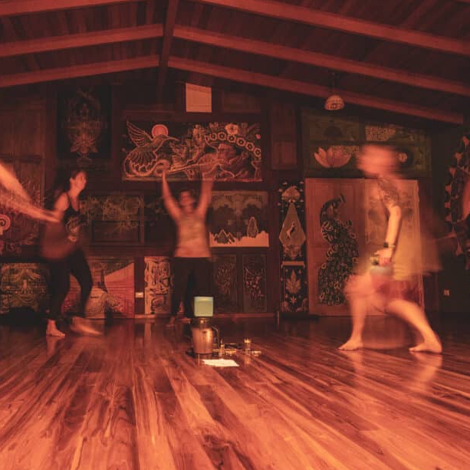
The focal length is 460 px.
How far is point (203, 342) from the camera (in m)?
3.20
